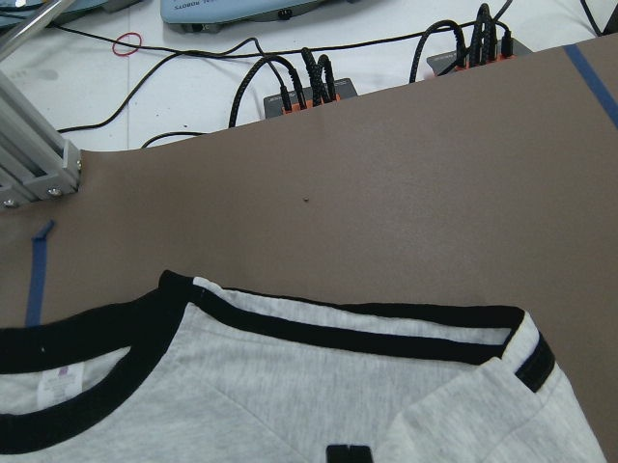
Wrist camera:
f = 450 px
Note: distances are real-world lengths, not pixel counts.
Q1. Estimate the distance that separates point (179, 330) and point (502, 344).
A1. Roughly 17.9 centimeters.

Q2. Estimate the distance that separates point (470, 76) and point (148, 172).
A2. Roughly 24.8 centimeters.

Q3. Estimate the distance that separates point (398, 65) and point (179, 390).
A3. Roughly 39.3 centimeters.

Q4. Along the viewing direction, how far away is point (148, 172)?
A4. I'd say 32.6 centimeters.

Q5. When you look at this photo, can you tell me which of the two, point (563, 277) or point (398, 65), is positioned farther away from the camera that took it?
A5. That's point (398, 65).

